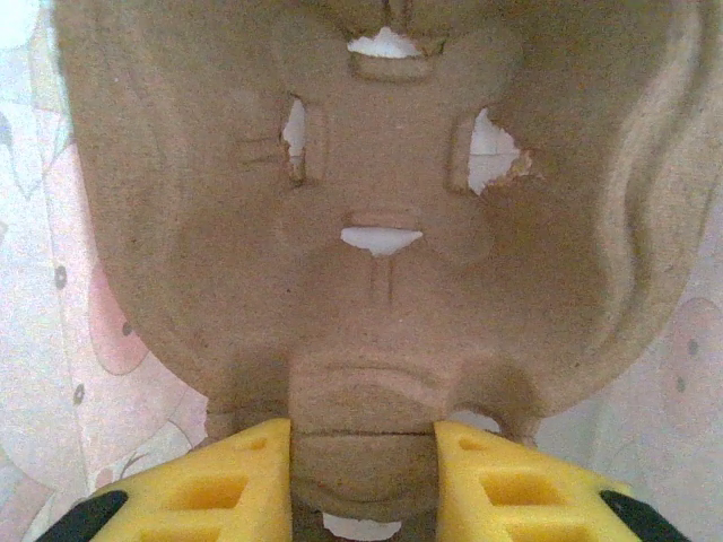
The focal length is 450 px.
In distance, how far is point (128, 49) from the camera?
81 millimetres

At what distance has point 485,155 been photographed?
0.385ft

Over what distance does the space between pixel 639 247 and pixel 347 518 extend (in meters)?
0.079

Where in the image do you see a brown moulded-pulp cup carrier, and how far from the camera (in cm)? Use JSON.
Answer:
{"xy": [384, 226], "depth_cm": 12.5}

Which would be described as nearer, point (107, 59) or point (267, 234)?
point (107, 59)

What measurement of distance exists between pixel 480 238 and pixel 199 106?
7.6cm

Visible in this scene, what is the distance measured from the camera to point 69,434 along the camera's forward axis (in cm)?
14.7

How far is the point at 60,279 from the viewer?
5.02 inches

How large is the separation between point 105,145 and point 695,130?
104 mm

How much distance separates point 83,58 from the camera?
7.7 cm

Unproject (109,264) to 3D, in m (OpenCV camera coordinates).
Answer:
(-0.050, -0.002, 0.088)

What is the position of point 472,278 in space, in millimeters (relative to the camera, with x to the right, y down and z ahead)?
(28, 1, 113)

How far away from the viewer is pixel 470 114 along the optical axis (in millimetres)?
114

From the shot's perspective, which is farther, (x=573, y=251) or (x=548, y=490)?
(x=573, y=251)

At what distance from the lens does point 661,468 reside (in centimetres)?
13.9

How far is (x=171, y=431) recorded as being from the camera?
14.5cm

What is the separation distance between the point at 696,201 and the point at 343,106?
8.1 cm

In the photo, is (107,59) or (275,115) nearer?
(107,59)
